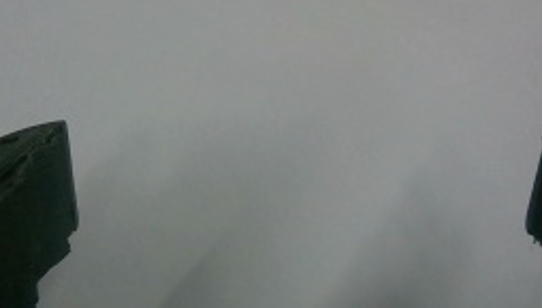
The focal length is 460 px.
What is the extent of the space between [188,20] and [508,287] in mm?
140

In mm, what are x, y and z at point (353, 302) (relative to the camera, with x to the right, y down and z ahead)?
(22, 39, 126)

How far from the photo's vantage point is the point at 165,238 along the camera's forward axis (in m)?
0.13

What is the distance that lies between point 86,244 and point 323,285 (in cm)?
6.6

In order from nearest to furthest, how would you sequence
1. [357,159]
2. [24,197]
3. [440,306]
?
[24,197] < [440,306] < [357,159]

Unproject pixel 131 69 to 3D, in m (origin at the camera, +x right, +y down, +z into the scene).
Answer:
(-0.050, -0.030, 0.164)

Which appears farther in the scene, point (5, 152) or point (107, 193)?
point (107, 193)

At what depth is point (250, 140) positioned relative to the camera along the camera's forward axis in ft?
0.49

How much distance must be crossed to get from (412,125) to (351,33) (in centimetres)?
4.6

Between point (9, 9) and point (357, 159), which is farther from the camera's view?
point (9, 9)

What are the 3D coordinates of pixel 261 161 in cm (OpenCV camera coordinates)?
(-0.3, 0.2, 14.7)

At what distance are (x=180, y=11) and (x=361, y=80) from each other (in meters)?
0.08

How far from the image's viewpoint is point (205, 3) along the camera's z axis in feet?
0.60

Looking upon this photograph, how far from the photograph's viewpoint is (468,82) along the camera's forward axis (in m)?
0.17

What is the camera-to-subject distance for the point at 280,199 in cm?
14.0

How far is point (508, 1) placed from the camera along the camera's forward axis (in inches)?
7.60

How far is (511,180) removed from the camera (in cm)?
14.7

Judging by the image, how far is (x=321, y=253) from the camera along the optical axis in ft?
0.43

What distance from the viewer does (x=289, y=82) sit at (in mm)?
163

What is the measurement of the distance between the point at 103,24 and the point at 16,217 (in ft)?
0.41

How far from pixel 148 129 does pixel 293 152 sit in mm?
48

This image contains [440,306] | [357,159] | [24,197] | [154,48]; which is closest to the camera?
[24,197]

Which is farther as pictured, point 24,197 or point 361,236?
point 361,236
